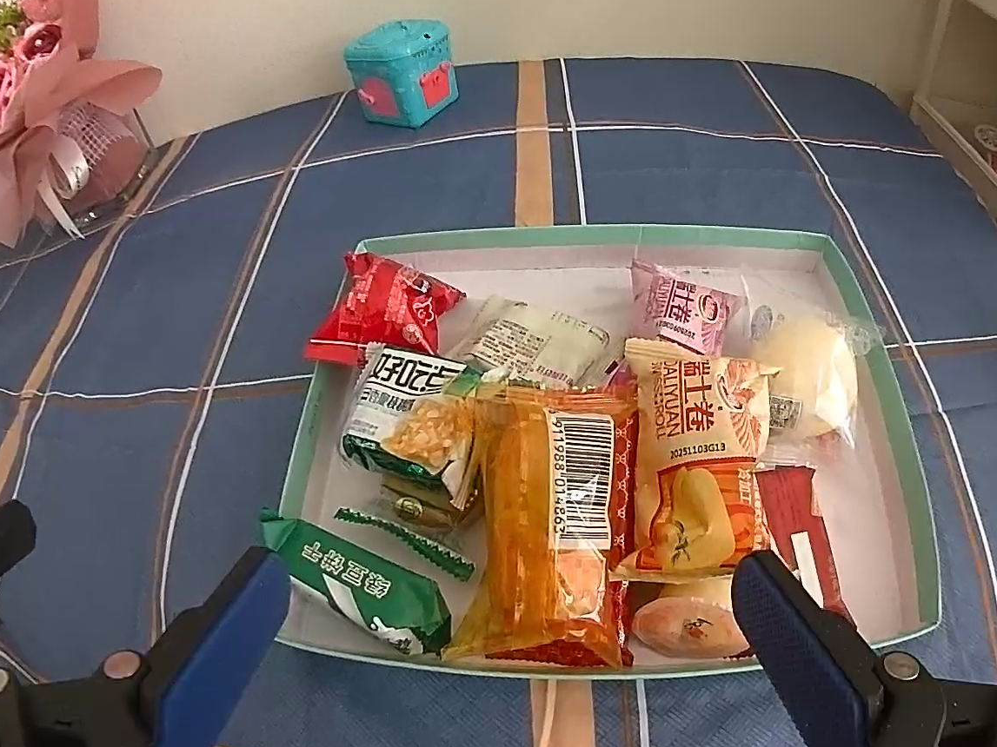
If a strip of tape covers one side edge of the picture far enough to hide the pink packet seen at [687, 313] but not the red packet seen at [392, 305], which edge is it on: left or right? Right.
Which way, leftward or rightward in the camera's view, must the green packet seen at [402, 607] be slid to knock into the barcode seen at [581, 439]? Rightward.
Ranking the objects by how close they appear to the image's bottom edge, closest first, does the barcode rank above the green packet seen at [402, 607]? No.
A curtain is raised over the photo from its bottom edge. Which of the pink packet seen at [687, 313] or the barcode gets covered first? The barcode.
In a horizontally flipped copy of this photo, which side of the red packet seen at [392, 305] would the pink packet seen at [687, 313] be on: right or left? Left.
